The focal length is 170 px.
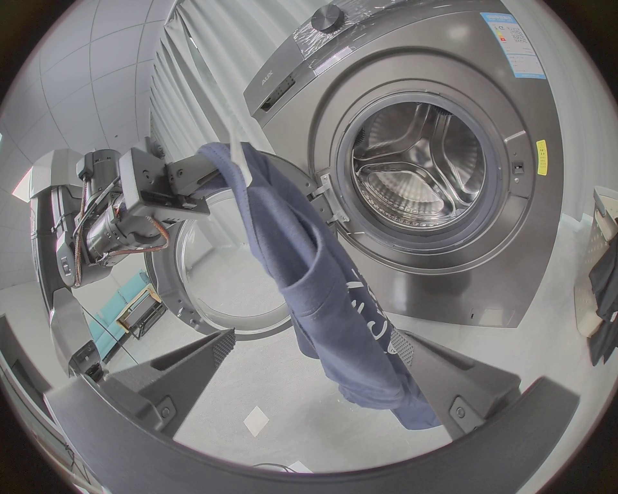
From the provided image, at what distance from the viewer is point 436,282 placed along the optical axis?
36.0cm

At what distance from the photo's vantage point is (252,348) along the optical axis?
720 millimetres

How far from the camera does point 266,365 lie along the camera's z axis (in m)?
0.611

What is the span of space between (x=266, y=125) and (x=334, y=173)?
22.1 centimetres

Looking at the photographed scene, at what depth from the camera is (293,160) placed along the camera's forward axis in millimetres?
403

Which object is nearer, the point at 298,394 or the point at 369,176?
the point at 298,394

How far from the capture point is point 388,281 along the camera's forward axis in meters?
0.467

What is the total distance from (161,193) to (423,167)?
64.4cm

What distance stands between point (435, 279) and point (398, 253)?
11.8cm

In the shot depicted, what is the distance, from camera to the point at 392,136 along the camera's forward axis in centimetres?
46.2

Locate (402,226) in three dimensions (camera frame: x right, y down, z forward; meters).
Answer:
(0.247, -0.054, 0.411)

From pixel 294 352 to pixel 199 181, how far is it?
703mm

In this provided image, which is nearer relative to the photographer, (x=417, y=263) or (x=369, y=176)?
(x=417, y=263)

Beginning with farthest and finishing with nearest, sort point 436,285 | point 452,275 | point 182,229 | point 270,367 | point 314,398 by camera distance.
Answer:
point 270,367, point 314,398, point 436,285, point 452,275, point 182,229

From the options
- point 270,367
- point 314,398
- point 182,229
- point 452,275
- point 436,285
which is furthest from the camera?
point 270,367

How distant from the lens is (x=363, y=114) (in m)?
0.243

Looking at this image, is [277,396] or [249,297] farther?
[277,396]

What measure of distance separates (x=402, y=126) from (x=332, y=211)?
0.381 m

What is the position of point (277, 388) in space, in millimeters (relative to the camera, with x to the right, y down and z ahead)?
(-118, 529, 499)

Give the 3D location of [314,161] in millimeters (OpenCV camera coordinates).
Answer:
(12, -205, 380)

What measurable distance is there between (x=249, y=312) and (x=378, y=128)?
0.695 metres

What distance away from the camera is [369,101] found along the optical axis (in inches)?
8.76

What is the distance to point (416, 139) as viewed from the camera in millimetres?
413
